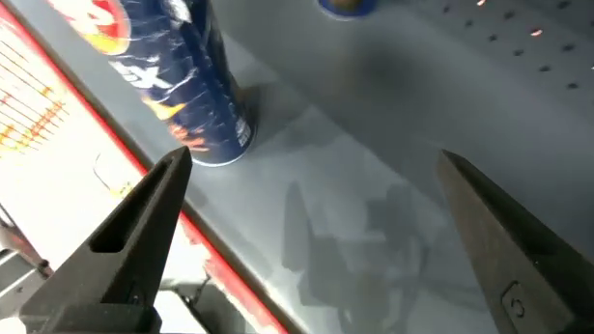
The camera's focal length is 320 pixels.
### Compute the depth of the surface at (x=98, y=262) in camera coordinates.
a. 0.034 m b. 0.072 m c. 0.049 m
b

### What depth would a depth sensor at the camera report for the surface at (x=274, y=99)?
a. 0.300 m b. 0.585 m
a

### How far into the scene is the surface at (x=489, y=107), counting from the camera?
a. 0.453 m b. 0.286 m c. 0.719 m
b

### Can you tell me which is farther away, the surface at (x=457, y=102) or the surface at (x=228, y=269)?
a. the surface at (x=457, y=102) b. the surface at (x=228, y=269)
a

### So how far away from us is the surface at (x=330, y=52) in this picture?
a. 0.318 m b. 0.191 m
a

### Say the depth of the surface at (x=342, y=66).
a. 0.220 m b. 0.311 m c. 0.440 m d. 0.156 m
b

